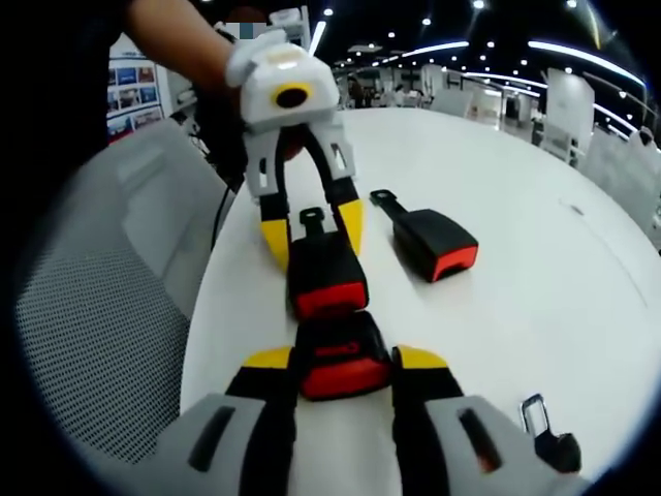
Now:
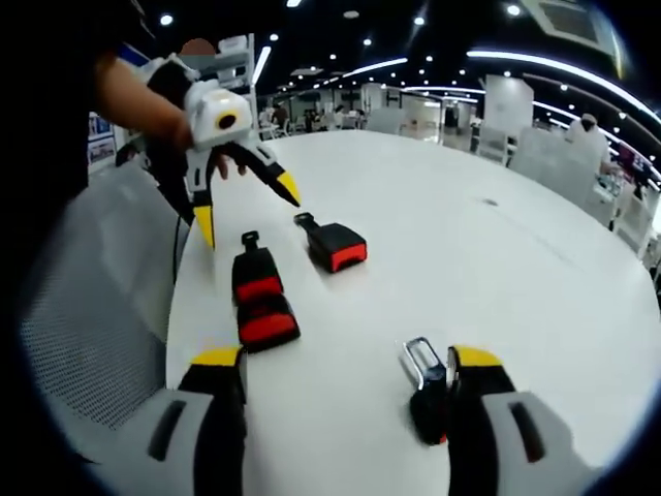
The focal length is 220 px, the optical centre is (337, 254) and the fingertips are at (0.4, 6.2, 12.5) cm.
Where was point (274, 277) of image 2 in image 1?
[354, 284]
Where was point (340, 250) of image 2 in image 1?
[447, 253]
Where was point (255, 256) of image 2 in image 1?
[321, 246]
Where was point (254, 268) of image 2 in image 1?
[322, 268]
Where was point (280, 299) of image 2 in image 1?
[364, 323]
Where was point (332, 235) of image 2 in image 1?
[430, 227]
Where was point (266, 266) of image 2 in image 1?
[341, 265]
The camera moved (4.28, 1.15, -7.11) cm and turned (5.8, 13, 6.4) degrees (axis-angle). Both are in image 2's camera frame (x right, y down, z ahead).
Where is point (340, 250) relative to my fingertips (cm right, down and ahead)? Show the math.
In image 1: (447, 253)
Lens distortion: too large to triangulate
Estimated depth ≈ 22.8 cm
Right of the camera = (x - centre x) · depth / focal length = (340 - 337) · 22.8 / 220 = 0.3 cm
Down from the camera = (y - centre y) · depth / focal length = (250 - 254) · 22.8 / 220 = -0.4 cm
Offset = (right, down, depth) - fingertips = (0.3, -0.4, 22.8) - (0.4, 6.2, 12.5) = (-0.1, -6.6, 10.3) cm
Between the fingers? no
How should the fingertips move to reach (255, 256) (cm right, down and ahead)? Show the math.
In image 1: (321, 246)
Lens distortion: too large to triangulate
Estimated depth ≈ 22.7 cm
Right of the camera ≈ -8.9 cm
Down from the camera ≈ 0.2 cm
Offset = (right, down, depth) - fingertips = (-8.9, 0.2, 22.7) - (0.4, 6.2, 12.5) = (-9.3, -6.0, 10.2) cm
Between the fingers? no
